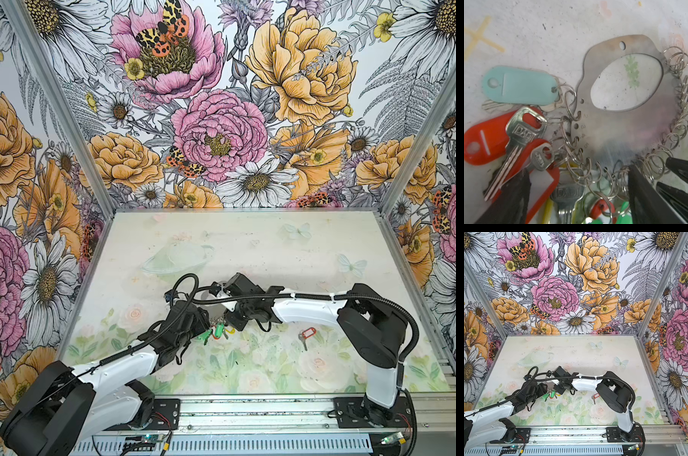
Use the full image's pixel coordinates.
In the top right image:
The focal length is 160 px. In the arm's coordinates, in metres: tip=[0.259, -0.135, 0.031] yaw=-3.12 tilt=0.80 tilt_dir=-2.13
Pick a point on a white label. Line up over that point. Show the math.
White label: pixel (540, 186)
Spot straight below the gripper: (563, 170)
Error right in the picture ≈ -0.017 m
Error up in the picture ≈ -0.006 m
Picture right, in the arm's axes = (cos(yaw), sin(yaw)) = (cos(-3.12), sin(-3.12)) = (-1.000, -0.022)
Picture up, in the arm's axes = (-sin(yaw), cos(yaw)) = (0.022, -1.000)
Move = error right × picture right + error up × picture up = -0.017 × (-1.000, -0.022) + (-0.006) × (0.022, -1.000) = (0.017, 0.006) m
New position = tip + move = (0.259, -0.135) + (0.017, 0.006) = (0.276, -0.129) m
Distance to move = √(0.017² + 0.006²) = 0.018 m
Lined up before moving (within 0.02 m)? 0.018 < 0.02, so yes
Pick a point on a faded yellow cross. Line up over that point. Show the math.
Faded yellow cross: pixel (475, 37)
Spot straight below the gripper: (563, 170)
Error right in the picture ≈ -0.060 m
Error up in the picture ≈ 0.081 m
Picture right, in the arm's axes = (cos(yaw), sin(yaw)) = (cos(-3.12), sin(-3.12)) = (-1.000, -0.022)
Picture up, in the arm's axes = (-sin(yaw), cos(yaw)) = (0.022, -1.000)
Move = error right × picture right + error up × picture up = -0.060 × (-1.000, -0.022) + 0.081 × (0.022, -1.000) = (0.062, -0.080) m
New position = tip + move = (0.259, -0.135) + (0.062, -0.080) = (0.321, -0.215) m
Distance to move = √(0.062² + (-0.080)²) = 0.101 m
Lined up before moving (within 0.02 m)? 0.101 ≥ 0.02, so no
